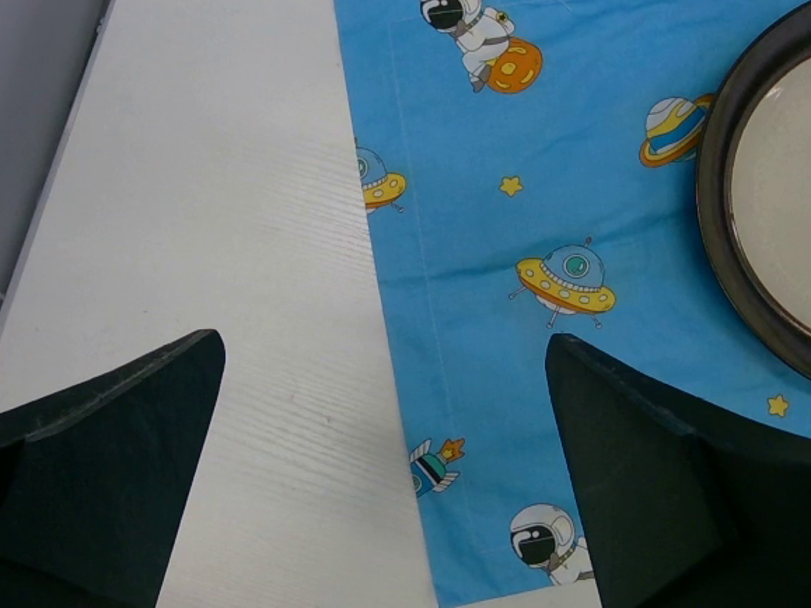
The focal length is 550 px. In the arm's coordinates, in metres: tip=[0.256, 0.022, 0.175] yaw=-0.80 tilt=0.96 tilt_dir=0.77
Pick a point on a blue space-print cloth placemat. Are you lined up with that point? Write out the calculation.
Blue space-print cloth placemat: pixel (530, 93)
Where the gripper would land if lowered straight down: (394, 333)
Error right in the picture ≈ 0.077 m
Error up in the picture ≈ 0.138 m
Picture right, in the arm's axes = (cos(yaw), sin(yaw)) = (cos(-0.80), sin(-0.80)) = (0.697, -0.717)
Picture up, in the arm's axes = (-sin(yaw), cos(yaw)) = (0.717, 0.697)
Move = error right × picture right + error up × picture up = 0.077 × (0.697, -0.717) + 0.138 × (0.717, 0.697) = (0.153, 0.041) m
New position = tip + move = (0.256, 0.022) + (0.153, 0.041) = (0.409, 0.063) m
Length of the move = √(0.153² + 0.041²) = 0.158 m
Lined up (within 0.02 m)? 0.158 ≥ 0.02, so no
